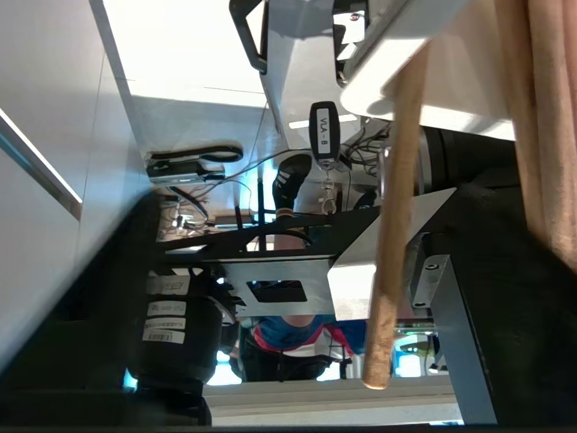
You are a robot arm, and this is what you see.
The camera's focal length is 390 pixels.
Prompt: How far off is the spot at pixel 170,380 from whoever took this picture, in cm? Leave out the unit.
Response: 33.3

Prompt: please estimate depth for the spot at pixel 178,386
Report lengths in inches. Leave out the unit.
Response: 13.2

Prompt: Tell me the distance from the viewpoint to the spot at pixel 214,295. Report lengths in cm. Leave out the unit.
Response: 36.4

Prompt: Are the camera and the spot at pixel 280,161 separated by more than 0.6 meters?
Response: Yes

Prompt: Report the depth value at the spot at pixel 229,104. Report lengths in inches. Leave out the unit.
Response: 43.4

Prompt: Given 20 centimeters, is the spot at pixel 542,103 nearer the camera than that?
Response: Yes

